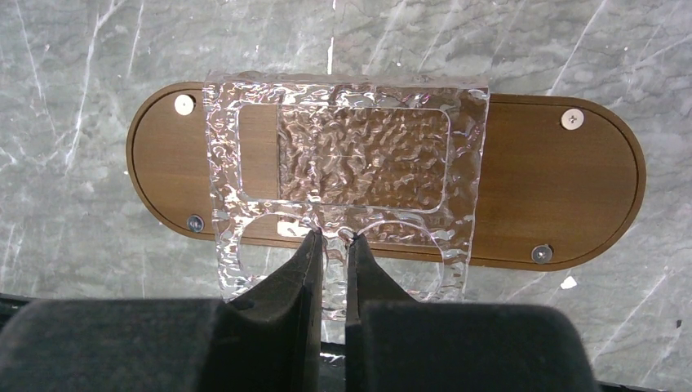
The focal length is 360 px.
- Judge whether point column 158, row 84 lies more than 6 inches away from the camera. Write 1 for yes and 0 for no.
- 1
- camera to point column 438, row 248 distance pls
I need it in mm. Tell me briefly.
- The depth of point column 438, row 248 is 141 millimetres.
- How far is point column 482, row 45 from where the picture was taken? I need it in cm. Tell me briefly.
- Looking through the camera, point column 482, row 45 is about 21.1 centimetres away.
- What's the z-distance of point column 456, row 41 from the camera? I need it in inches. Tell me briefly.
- Measured from the camera, point column 456, row 41 is 8.4 inches away.
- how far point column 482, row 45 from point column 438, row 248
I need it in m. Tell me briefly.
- The Euclidean distance from point column 482, row 45 to point column 438, row 248 measures 0.138 metres.
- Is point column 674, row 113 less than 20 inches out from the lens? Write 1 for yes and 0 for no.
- 1
